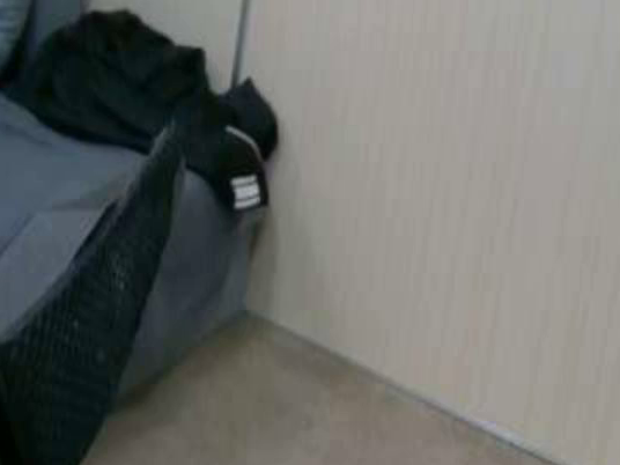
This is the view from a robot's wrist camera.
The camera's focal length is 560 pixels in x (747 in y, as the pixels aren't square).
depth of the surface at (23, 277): 0.094 m
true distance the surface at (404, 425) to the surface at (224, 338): 0.404 m
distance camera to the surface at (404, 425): 1.083 m
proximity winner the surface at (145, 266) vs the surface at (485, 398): the surface at (145, 266)
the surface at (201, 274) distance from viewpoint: 1.050 m
